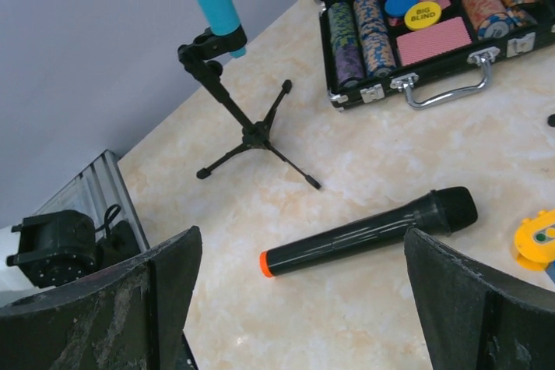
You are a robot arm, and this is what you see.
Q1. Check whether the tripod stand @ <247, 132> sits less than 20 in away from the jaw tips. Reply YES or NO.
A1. YES

